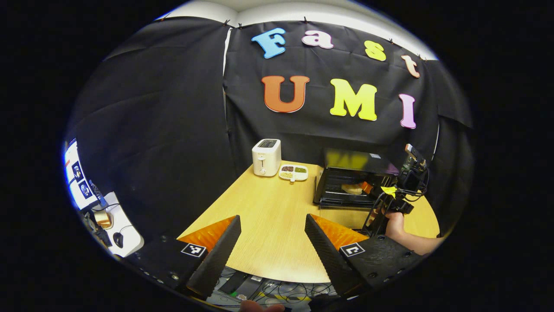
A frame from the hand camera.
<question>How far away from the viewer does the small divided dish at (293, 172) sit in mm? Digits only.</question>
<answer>689</answer>
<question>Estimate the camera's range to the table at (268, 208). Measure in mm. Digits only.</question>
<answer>467</answer>
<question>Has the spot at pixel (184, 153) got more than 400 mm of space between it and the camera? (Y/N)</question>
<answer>Y</answer>
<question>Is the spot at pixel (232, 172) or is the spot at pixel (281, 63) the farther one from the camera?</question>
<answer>spot at pixel (232, 172)</answer>
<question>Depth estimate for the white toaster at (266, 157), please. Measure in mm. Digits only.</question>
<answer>614</answer>
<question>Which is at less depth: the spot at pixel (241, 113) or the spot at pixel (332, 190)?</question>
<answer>spot at pixel (332, 190)</answer>
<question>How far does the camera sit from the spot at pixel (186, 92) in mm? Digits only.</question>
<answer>538</answer>
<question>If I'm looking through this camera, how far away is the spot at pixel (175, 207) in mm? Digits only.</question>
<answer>610</answer>
